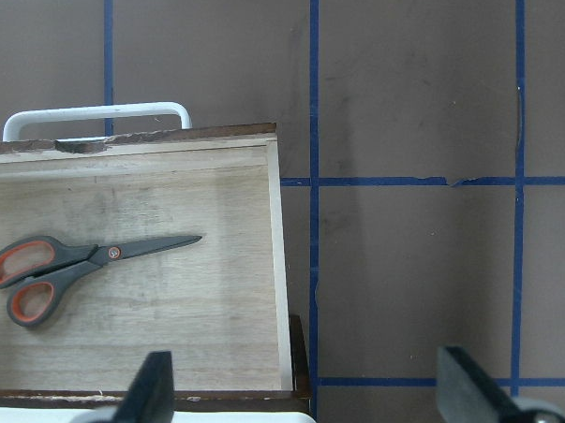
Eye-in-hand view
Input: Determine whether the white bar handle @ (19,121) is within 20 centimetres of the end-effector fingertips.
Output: nope
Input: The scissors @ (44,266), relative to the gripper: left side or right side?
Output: left
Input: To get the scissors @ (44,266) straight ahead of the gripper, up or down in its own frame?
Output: down
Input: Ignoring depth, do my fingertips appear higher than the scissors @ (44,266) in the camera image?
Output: nope
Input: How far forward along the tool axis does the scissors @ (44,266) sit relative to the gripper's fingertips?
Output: ~8.9 inches
